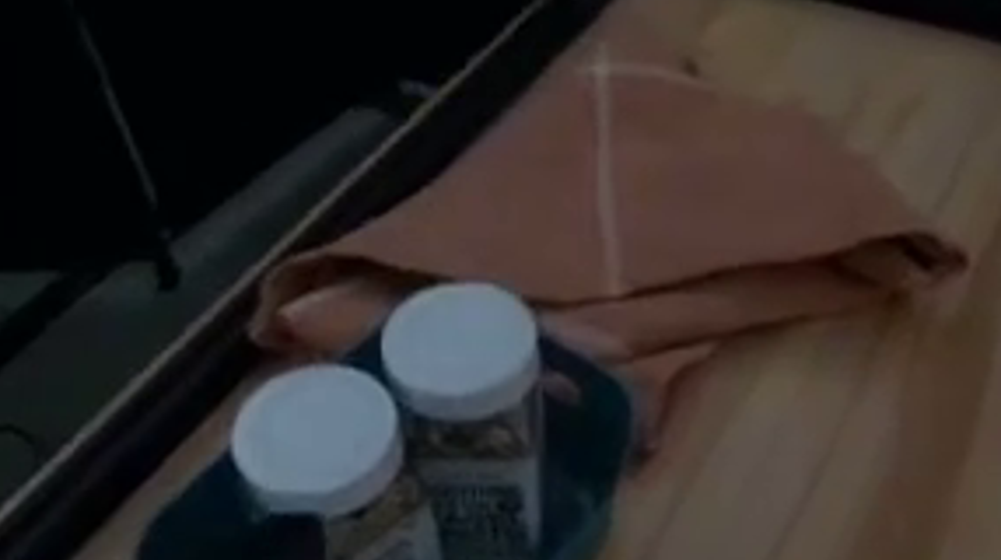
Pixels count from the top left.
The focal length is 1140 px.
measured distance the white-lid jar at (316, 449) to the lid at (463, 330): 56 mm.
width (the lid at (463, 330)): 44 mm.
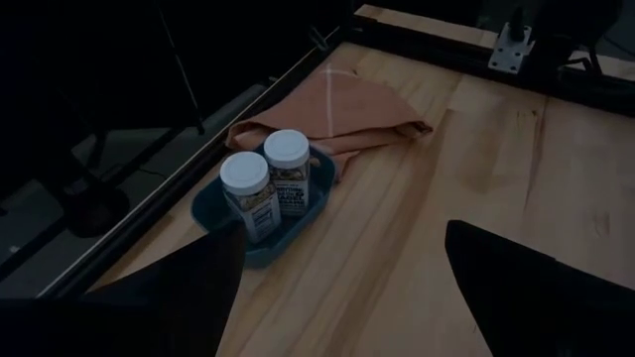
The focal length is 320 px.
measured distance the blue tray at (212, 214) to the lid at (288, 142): 127 mm.
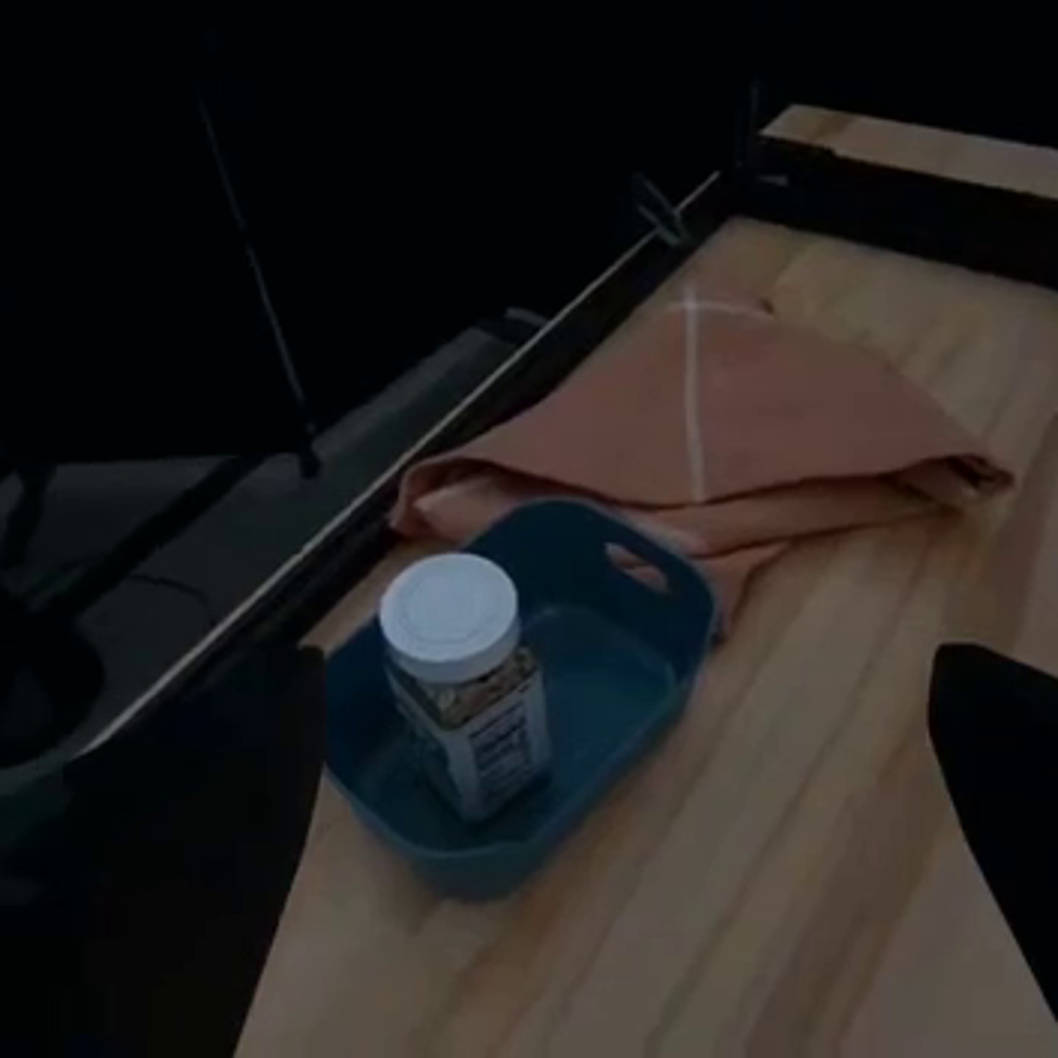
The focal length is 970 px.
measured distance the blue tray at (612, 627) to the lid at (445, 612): 135 mm.
